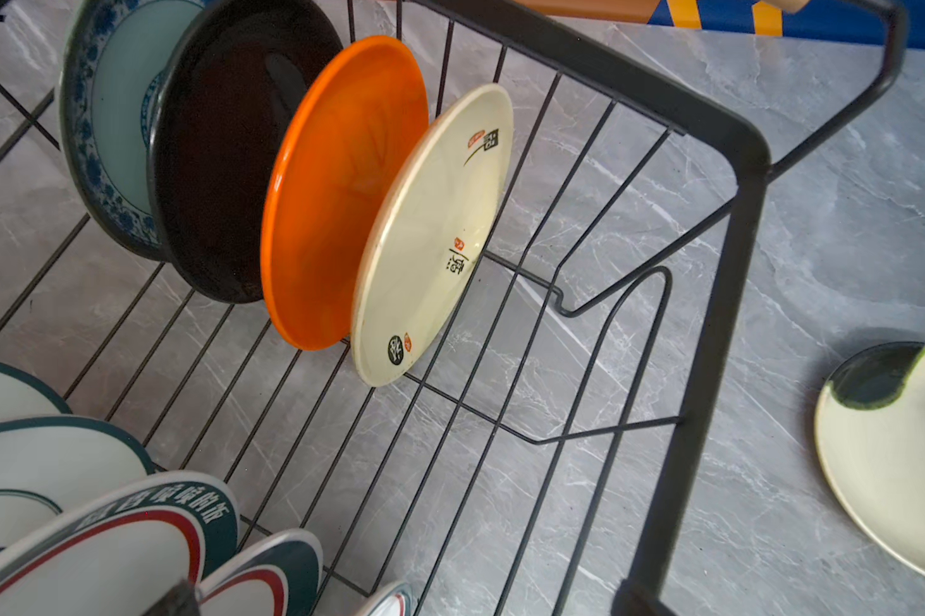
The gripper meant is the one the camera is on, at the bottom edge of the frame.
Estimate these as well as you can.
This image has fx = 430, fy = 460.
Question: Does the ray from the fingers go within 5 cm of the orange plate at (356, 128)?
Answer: no

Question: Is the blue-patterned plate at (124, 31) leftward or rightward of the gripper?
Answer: left

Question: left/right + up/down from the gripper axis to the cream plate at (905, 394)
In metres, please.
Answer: 0.37 m to the right; 0.07 m down

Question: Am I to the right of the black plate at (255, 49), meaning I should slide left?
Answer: yes

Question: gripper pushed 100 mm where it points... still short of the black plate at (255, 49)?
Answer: yes

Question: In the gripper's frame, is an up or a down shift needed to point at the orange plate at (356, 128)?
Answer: up

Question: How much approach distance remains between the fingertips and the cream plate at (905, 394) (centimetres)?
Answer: 20 cm

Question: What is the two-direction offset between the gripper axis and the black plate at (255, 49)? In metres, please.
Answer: 0.07 m to the left; 0.12 m up

